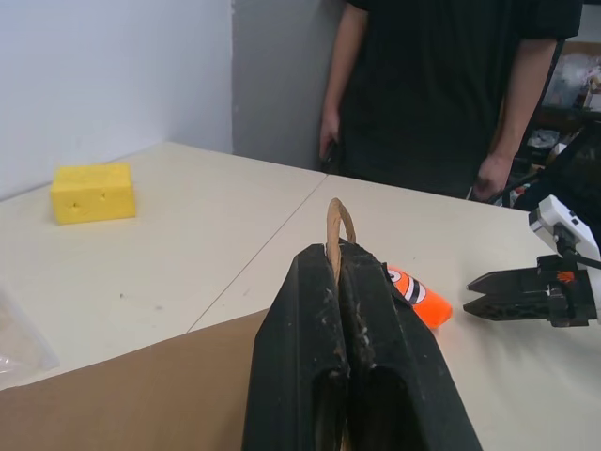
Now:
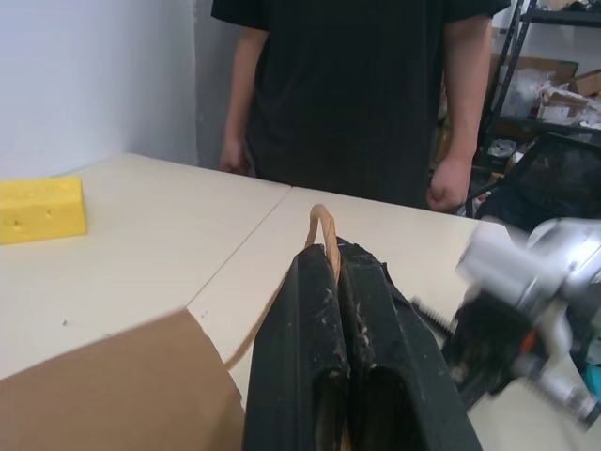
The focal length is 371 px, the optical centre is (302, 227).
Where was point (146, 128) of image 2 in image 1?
[187, 118]
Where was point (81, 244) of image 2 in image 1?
[131, 226]
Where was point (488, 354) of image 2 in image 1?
moved
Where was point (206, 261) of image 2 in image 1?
[246, 244]
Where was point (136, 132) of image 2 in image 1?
[177, 122]
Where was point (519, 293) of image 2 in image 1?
moved
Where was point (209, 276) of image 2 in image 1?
[250, 258]
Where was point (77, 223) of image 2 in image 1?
[127, 206]
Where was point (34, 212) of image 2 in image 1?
[90, 196]
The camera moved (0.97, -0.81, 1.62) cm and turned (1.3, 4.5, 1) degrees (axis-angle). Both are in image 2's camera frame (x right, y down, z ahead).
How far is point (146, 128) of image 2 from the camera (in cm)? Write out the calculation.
Match in image 1: (187, 118)
Lens distortion: small
Corrected for the turn = (187, 118) rotated by (-1.3, -4.5, -1) degrees = (153, 126)
Shift in x = 153 - 146 = 7 px, too small to triangulate
Depth ~ 84.5 cm
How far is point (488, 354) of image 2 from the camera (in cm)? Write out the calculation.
Match in image 1: it moved, so can't triangulate
Depth ~ 20.6 cm
